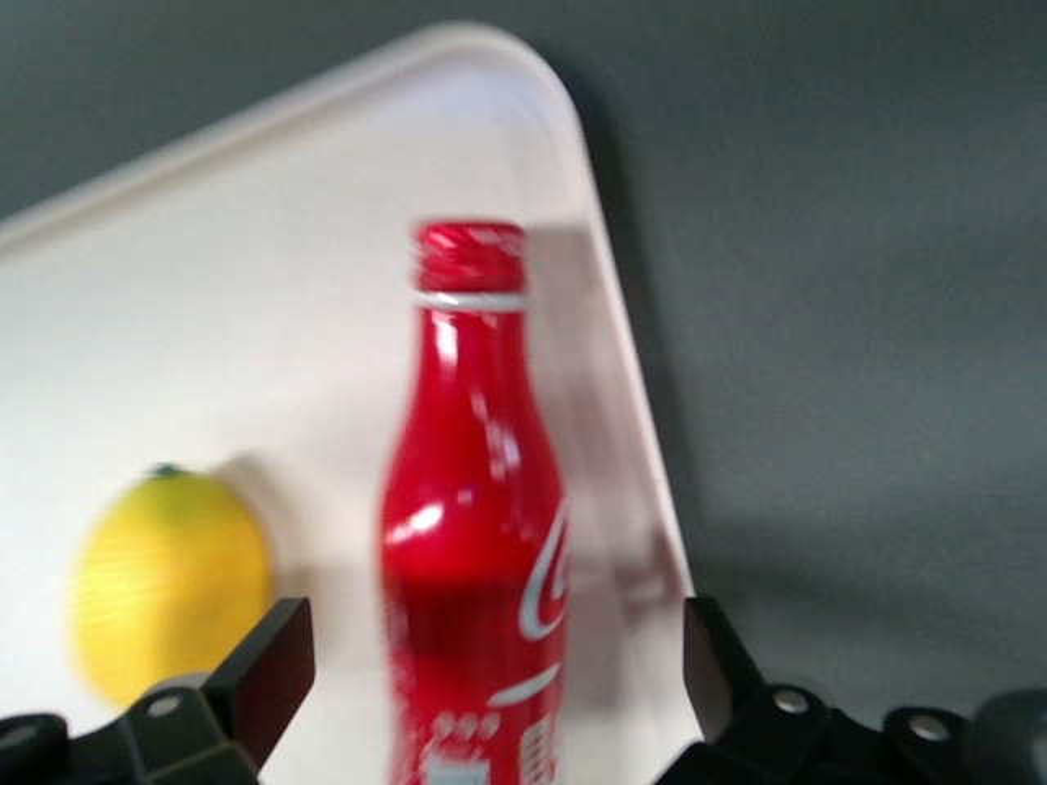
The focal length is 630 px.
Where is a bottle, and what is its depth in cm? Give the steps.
Pixel: (475, 519)
Opposite edges: (383, 502), (563, 502)
Size in pixels = 563 - 383 = 180 px
Physical size: about 4.5 cm
Depth = focal length * physical size / size in pixels = 630 * 4.5 / 180 = 15.8 cm
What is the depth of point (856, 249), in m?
0.16
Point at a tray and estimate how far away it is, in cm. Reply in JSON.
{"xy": [205, 306], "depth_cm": 21.2}
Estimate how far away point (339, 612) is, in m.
0.21
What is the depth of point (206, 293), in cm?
21.1
